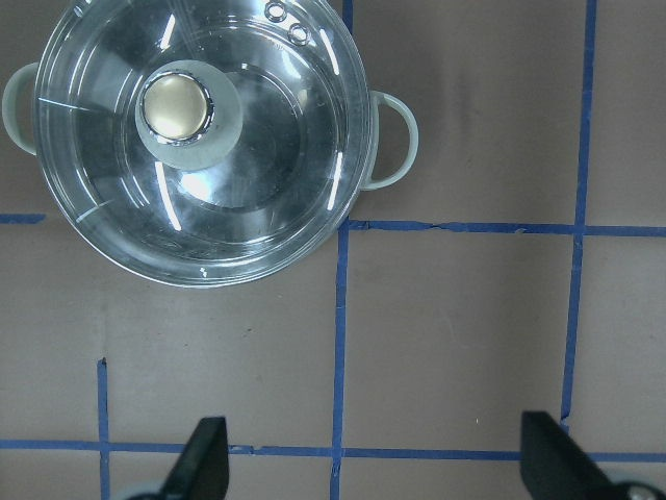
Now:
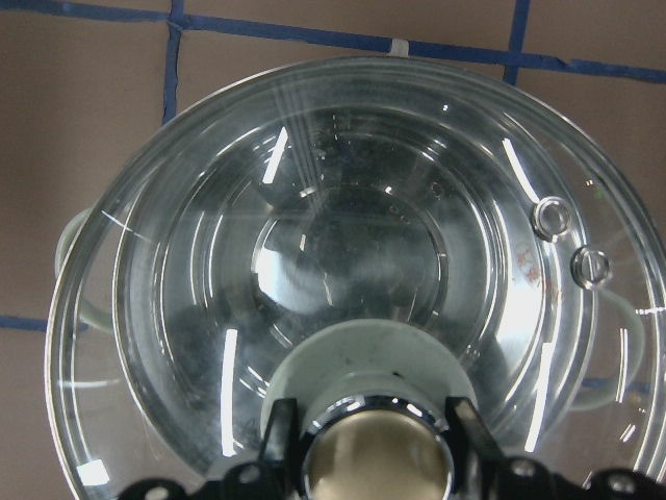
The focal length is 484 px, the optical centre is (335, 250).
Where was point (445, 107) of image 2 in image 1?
out of view
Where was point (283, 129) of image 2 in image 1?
out of view
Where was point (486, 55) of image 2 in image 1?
out of view
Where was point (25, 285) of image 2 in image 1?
out of view
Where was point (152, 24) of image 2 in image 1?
out of view
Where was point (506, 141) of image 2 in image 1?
out of view
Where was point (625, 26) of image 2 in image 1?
out of view
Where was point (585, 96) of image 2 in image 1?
out of view
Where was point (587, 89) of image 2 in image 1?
out of view
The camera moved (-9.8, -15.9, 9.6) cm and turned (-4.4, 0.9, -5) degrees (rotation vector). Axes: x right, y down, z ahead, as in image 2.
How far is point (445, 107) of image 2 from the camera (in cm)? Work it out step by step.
Same point in image 1: out of view, so can't triangulate
Depth ≈ 18.7 cm
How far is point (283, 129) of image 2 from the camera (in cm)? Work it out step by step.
Same point in image 1: out of view, so can't triangulate
Depth ≈ 19.4 cm
